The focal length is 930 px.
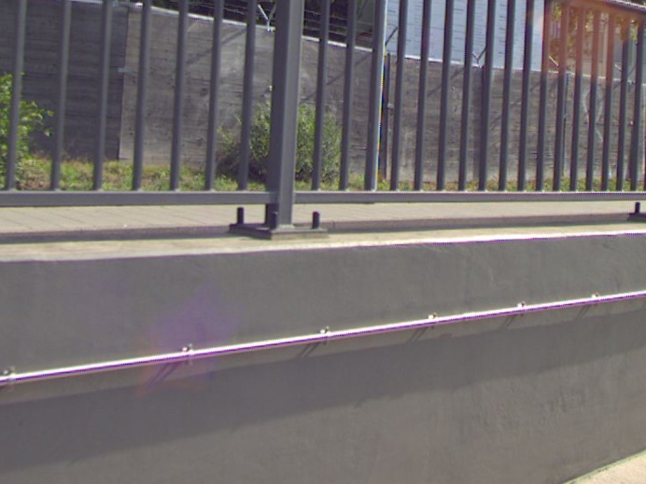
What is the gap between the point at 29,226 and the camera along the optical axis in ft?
26.2

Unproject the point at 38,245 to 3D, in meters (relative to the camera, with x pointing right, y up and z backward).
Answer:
(-2.39, -0.02, -7.81)

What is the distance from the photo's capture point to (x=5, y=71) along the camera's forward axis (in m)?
11.6

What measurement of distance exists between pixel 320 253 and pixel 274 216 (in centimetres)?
212

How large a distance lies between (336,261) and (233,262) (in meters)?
0.79

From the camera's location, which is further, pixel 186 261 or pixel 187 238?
pixel 187 238

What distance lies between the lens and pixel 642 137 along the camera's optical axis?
14.5 ft

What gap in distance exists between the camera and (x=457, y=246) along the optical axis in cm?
856

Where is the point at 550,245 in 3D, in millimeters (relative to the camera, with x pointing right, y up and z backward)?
(2161, -20, -8924)

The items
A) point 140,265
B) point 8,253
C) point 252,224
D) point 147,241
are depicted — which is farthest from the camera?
point 252,224

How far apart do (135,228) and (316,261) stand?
2167mm

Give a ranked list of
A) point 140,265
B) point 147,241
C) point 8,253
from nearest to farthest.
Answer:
point 140,265 < point 8,253 < point 147,241

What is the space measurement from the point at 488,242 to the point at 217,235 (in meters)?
2.67

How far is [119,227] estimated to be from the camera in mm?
8414

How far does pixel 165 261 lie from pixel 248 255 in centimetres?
74

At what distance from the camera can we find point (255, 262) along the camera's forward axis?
6.99 m

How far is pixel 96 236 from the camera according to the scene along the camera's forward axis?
27.3 ft

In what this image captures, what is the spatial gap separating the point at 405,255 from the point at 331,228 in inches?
97.8

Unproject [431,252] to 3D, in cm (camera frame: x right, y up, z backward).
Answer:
(94, -7, -810)

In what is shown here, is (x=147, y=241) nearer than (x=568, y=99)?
No

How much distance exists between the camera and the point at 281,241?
8721mm

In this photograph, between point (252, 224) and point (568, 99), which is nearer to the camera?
point (568, 99)

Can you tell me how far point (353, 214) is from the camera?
10.7 metres
